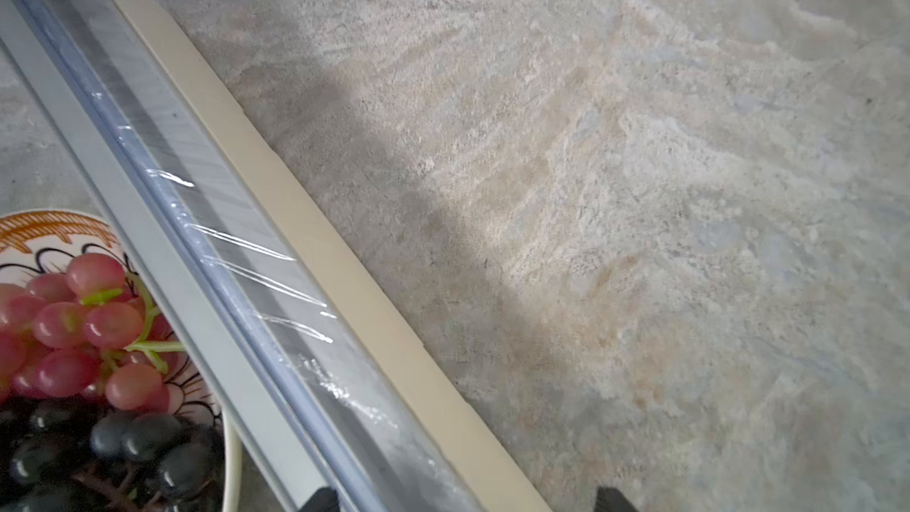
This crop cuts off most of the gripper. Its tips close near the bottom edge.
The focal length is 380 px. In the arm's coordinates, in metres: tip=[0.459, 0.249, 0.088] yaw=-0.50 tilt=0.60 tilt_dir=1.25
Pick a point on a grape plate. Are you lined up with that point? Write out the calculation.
Grape plate: at (28, 229)
Going straight down, the gripper lands at: (496, 439)
Gap right in the image ~ -0.213 m
Gap up in the image ~ 0.084 m
Image right, in the arm's axes = (cos(yaw), sin(yaw)) = (cos(-0.50), sin(-0.50)) = (0.878, -0.479)
Image up, in the arm's axes = (-sin(yaw), cos(yaw)) = (0.479, 0.878)
Move = gap right * image right + gap up * image up = -0.213 * (0.878, -0.479) + 0.084 * (0.479, 0.878) = (-0.147, 0.176) m
New position = tip + move = (0.459, 0.249) + (-0.147, 0.176) = (0.312, 0.425) m
Distance to move = sqrt((-0.147)**2 + 0.176**2) = 0.229 m
Lined up (within 0.02 m)? 0.229 >= 0.02, so no
